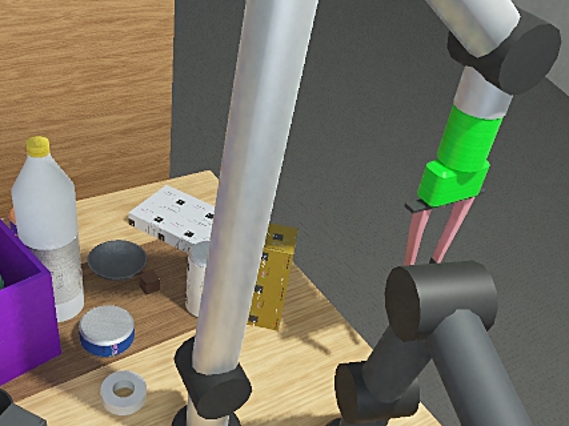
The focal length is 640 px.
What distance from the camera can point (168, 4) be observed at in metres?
1.390

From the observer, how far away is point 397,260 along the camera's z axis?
2353mm

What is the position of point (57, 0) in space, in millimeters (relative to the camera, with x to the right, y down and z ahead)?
(-448, -420, 1250)

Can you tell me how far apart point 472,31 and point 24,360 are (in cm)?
73.2

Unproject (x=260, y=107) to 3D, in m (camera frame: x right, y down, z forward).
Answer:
(-0.021, -0.090, 0.544)

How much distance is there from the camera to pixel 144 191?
132.2 cm

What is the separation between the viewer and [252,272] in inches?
26.05

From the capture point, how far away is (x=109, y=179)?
1.560m

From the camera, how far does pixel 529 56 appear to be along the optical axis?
64.3 cm

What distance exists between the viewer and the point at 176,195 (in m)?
1.275

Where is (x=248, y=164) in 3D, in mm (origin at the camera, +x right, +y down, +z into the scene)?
(-33, -44, 577)

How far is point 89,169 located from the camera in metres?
1.512

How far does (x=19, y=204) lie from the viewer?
34.12 inches
